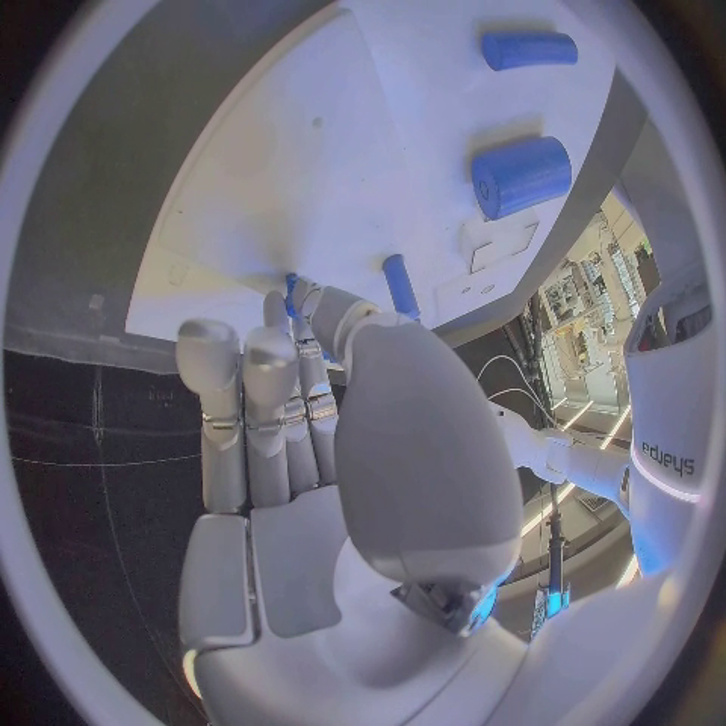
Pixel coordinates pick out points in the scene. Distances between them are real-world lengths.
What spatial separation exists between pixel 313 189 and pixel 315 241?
0.110 ft

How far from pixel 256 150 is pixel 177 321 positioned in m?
0.15

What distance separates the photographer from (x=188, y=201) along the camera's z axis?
0.07m

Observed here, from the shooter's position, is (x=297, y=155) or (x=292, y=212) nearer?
(x=297, y=155)

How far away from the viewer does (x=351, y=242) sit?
5.23 inches

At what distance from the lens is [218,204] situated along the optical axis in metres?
0.07

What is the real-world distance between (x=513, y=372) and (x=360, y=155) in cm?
84.6

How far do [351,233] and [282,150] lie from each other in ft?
0.22

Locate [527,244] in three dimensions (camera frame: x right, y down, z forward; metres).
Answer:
(0.167, -0.092, 0.145)

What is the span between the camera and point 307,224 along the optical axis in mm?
108

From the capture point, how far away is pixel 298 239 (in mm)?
116

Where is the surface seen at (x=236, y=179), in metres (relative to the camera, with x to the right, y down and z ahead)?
(-0.054, -0.066, 0.069)

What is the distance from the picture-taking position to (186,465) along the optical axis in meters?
0.54

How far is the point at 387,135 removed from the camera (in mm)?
73

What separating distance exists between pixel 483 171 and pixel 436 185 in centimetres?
3.0

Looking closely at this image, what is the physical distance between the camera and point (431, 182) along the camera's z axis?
101 mm

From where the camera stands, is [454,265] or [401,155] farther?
[454,265]

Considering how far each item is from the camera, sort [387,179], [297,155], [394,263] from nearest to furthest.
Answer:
[297,155] < [387,179] < [394,263]

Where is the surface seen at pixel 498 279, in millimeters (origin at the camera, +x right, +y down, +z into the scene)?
(203, -96, 242)

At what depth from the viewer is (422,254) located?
0.543ft

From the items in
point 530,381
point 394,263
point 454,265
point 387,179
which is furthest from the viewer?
point 530,381

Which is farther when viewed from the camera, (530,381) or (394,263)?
(530,381)

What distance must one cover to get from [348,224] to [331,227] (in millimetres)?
11
